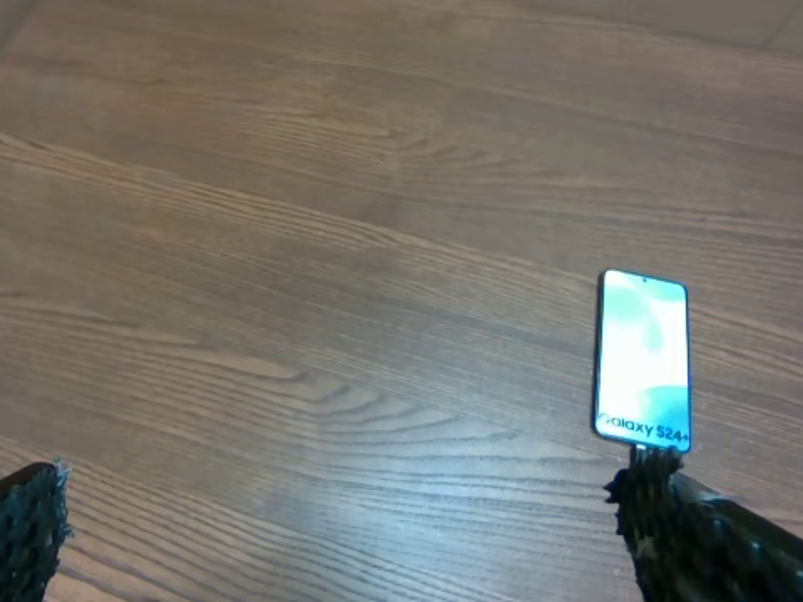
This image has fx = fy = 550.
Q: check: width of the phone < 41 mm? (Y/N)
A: N
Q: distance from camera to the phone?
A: 479 mm
